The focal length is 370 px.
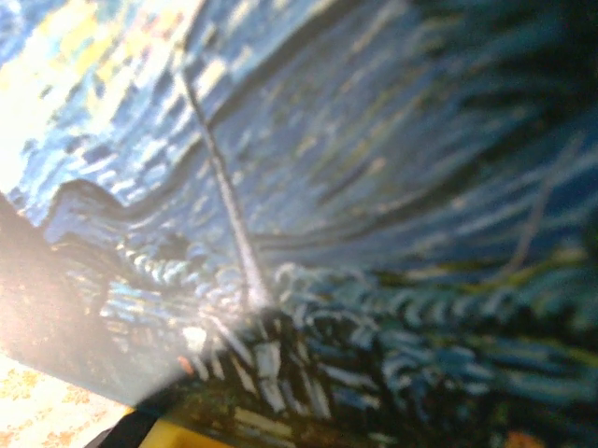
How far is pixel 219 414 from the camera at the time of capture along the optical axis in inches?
2.01

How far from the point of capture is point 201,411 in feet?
0.171

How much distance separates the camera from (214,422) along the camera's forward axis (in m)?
0.052
